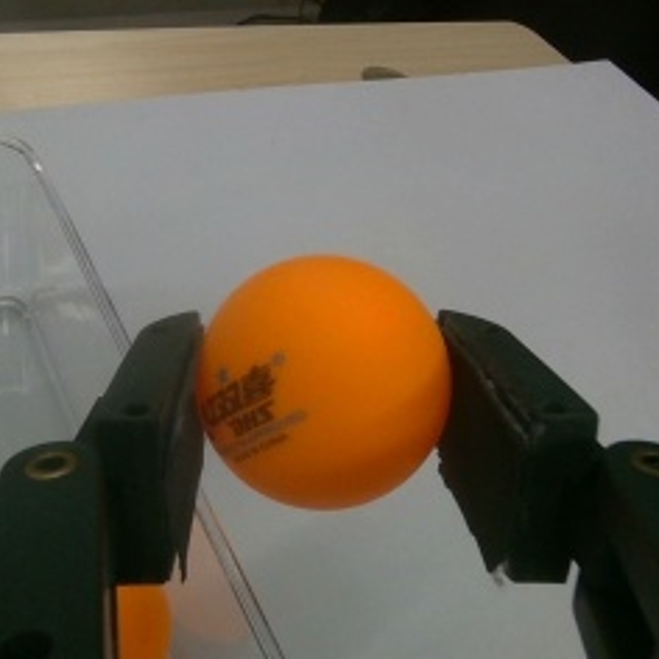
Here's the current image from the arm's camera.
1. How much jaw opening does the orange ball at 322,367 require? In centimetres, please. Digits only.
3.5
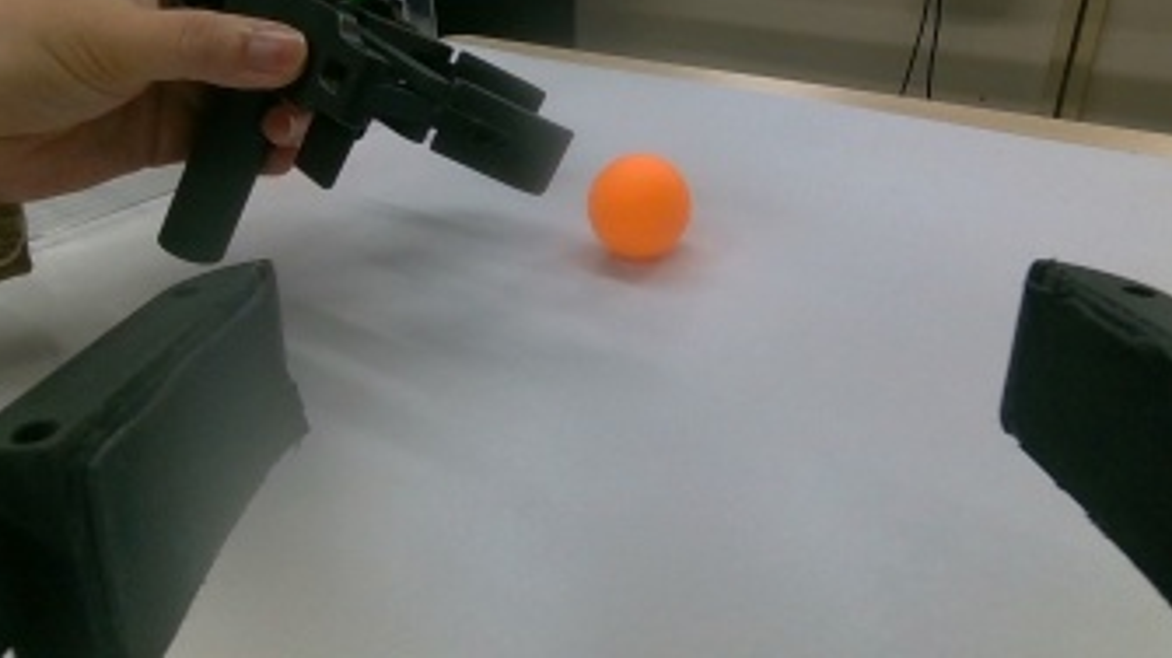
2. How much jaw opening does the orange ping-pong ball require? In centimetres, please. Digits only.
3.8
